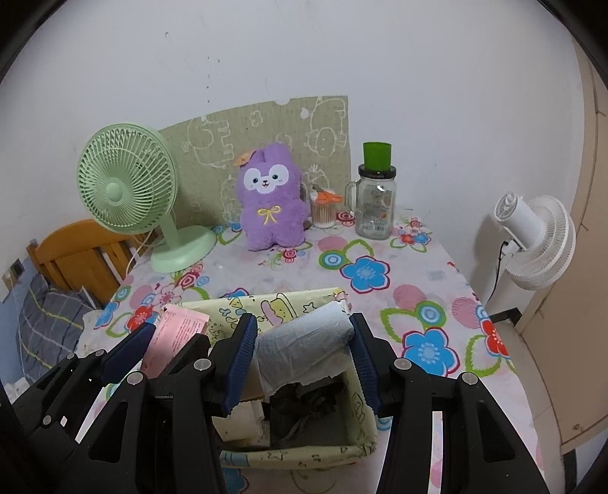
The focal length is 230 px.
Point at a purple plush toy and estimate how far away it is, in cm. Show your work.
Pixel: (270, 203)
Edge pixels: (239, 201), (300, 192)
Size in the image = √((300 − 239)² + (201 − 192)²) = 62 px
Physical size ≈ 12.2 cm
Distance = focal length × physical size / size in the image = 230 × 12.2 / 62 = 45.3 cm
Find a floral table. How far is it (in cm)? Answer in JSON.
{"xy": [418, 281], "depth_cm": 34.3}
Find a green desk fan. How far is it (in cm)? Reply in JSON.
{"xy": [129, 182], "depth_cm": 28.3}
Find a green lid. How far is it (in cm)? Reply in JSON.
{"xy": [377, 156], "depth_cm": 36.1}
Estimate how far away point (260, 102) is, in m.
0.412
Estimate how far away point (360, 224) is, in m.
0.442
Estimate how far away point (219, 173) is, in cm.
50.5
